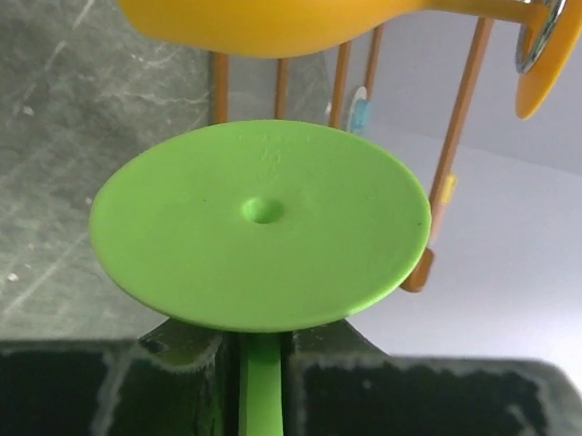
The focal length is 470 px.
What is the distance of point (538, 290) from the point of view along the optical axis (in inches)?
32.75

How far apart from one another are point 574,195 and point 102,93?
85.5cm

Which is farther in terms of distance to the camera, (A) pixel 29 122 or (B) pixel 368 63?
(B) pixel 368 63

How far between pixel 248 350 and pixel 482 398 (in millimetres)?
54

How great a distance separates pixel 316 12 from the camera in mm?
178

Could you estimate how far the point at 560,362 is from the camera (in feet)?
2.567

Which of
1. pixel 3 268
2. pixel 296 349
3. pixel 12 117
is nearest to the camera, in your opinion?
pixel 296 349

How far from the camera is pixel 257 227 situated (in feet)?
0.334

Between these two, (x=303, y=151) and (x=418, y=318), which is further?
(x=418, y=318)

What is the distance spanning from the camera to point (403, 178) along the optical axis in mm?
112

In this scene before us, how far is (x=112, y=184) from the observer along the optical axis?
109 mm

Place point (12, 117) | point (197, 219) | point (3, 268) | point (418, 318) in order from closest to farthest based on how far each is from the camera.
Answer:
point (197, 219), point (12, 117), point (3, 268), point (418, 318)

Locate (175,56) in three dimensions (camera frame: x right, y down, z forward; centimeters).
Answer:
(-12.4, -17.3, 49.5)

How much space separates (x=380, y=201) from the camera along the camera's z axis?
4.21 inches

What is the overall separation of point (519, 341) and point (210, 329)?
2.799ft

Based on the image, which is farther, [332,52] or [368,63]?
[332,52]

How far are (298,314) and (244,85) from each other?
0.601 metres

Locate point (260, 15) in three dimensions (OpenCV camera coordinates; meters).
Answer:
(-0.012, -0.079, 0.179)

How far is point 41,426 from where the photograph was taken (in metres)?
0.031

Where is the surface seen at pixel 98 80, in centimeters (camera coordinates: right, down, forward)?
(-17.2, -12.3, 41.2)

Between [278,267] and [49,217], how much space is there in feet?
1.243

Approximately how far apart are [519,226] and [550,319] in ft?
0.588

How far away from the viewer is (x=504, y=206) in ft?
2.970
